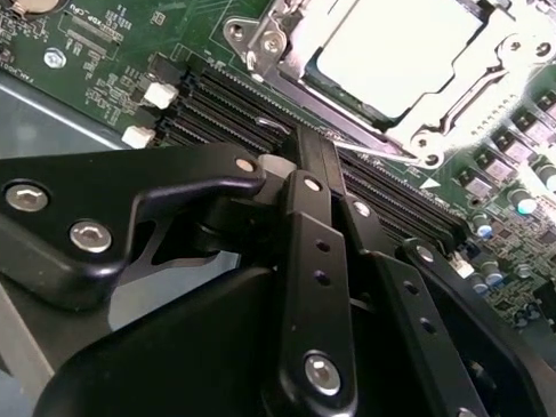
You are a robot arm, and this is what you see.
depth check: point x=247, y=411 beyond the motherboard at pixel x=82, y=49? -> nope
nearer the camera? the cpu at pixel x=400, y=40 or point x=422, y=304 -> point x=422, y=304
Tell me if point x=193, y=312 is beyond 5 centimetres from the camera. -> yep
